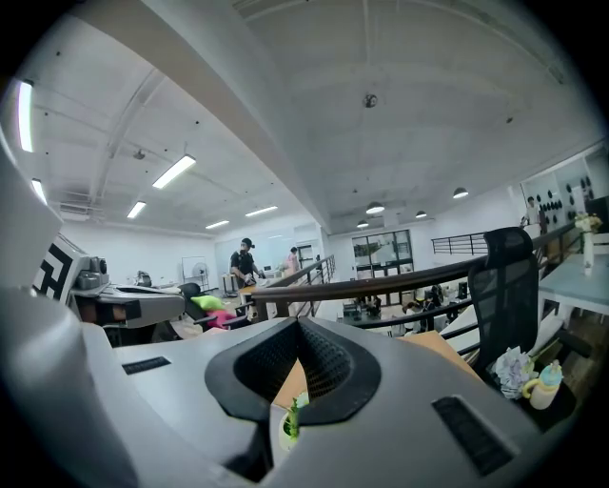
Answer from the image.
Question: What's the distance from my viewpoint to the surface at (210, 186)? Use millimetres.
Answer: It's roughly 3878 mm from the lens.

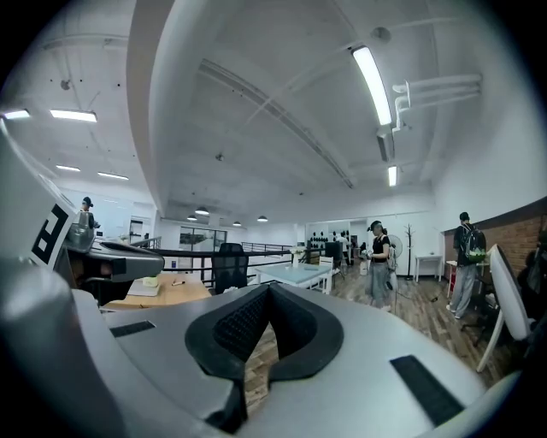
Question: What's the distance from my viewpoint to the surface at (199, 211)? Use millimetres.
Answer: It's roughly 4594 mm from the lens.

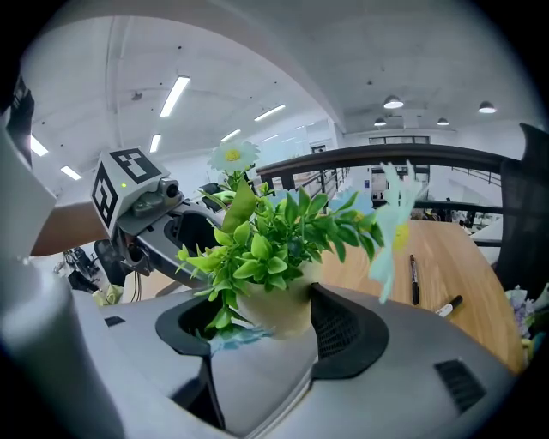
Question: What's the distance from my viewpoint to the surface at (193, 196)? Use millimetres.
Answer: It's roughly 5372 mm from the lens.

